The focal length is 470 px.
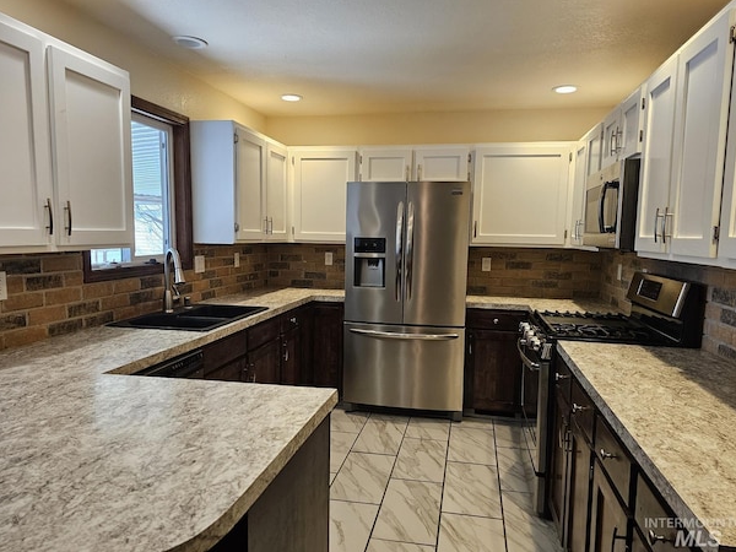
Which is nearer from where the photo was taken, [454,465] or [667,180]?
[667,180]

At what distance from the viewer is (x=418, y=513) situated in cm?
238

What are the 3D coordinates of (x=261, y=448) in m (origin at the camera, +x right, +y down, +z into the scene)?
(-0.24, 0.40, 1.08)

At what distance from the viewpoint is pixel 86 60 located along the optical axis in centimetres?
191

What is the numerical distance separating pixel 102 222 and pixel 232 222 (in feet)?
3.95

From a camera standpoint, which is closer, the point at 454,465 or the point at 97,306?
the point at 97,306

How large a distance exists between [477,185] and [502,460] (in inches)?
80.2

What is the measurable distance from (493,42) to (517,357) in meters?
2.15

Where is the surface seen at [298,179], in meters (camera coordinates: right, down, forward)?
(-0.60, -0.83, 4.07)

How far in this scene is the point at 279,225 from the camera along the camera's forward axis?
3.91m

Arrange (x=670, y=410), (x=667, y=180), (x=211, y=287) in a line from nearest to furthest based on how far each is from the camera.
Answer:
1. (x=670, y=410)
2. (x=667, y=180)
3. (x=211, y=287)

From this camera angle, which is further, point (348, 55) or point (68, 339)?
point (348, 55)

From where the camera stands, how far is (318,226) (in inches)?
161

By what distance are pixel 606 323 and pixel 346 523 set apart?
5.88ft

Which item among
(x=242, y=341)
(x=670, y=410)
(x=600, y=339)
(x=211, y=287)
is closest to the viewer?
(x=670, y=410)

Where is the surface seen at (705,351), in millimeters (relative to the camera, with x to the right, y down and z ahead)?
(1471, 329, 2060)

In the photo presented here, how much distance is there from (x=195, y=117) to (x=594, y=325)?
2.88m

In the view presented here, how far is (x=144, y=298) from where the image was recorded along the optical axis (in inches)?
110

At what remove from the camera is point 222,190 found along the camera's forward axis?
10.5ft

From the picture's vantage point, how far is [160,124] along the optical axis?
120 inches

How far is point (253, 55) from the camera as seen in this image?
9.35 feet

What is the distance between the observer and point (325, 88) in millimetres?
3498

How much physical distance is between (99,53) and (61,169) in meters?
0.98
